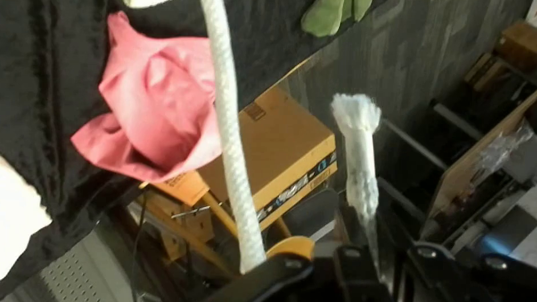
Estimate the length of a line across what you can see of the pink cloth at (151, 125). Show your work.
Physical size ≈ 17.1 cm
Edges: (136, 178), (178, 38)
Size in pixels = √((178 − 136)² + (178 − 38)²) = 146 px
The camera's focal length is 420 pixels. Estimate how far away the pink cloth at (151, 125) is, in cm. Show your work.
Depth = focal length × physical size ÷ size in pixels = 420 × 17.1 ÷ 146 = 49.2 cm
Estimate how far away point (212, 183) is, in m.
1.048
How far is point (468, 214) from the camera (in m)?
3.063
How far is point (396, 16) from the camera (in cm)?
198.2
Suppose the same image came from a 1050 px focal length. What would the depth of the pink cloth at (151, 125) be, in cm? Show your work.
Depth = focal length × physical size ÷ size in pixels = 1050 × 17.1 ÷ 146 = 123.0 cm
